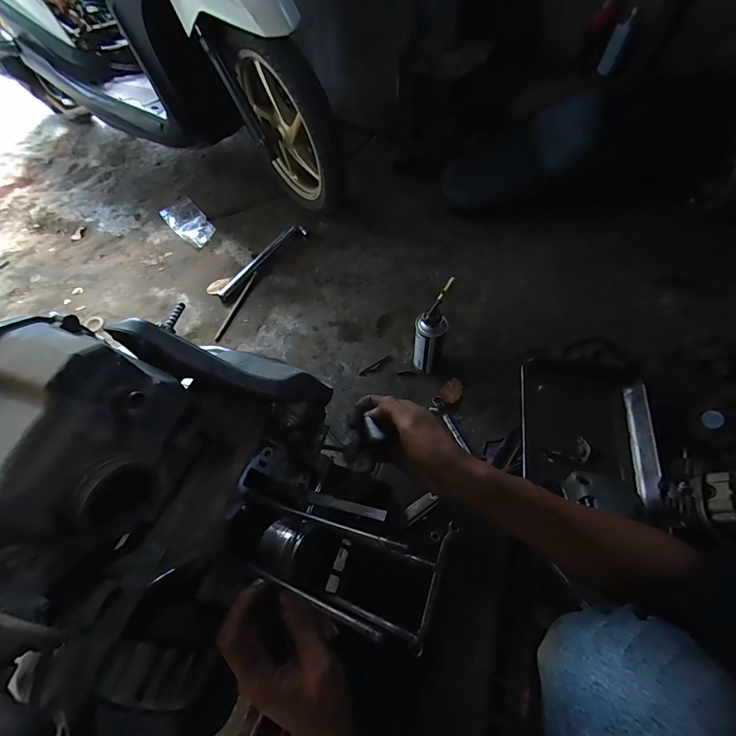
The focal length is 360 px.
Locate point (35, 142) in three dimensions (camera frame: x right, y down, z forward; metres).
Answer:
(-1.410, -0.955, 1.520)

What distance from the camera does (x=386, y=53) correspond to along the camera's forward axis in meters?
1.064

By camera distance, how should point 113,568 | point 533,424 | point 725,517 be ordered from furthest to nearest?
point 533,424 → point 725,517 → point 113,568

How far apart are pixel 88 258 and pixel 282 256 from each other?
0.628 metres

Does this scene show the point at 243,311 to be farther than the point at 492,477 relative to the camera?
Yes

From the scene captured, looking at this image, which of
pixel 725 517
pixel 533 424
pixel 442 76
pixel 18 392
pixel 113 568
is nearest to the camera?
pixel 18 392

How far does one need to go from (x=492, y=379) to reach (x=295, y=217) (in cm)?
81.6

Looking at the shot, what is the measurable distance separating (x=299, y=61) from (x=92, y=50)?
810mm

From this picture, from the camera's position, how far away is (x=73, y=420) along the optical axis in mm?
243

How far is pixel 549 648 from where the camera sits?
10.68 inches

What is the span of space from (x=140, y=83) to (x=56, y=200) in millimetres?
512

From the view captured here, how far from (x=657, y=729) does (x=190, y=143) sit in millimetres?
1453

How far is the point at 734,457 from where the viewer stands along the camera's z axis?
0.668 meters

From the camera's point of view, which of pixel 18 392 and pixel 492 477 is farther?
pixel 492 477

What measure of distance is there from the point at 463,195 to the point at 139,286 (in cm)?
108.1

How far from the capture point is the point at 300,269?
1086 mm

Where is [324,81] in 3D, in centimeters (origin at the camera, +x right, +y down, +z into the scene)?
(-14.9, -97.6, 122.1)

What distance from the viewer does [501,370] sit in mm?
838

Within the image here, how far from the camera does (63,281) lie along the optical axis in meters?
1.099

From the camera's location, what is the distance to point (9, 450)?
0.222m

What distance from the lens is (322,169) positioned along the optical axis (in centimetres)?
93.0

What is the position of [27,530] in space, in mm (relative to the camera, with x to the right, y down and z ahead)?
(-212, 101, 224)
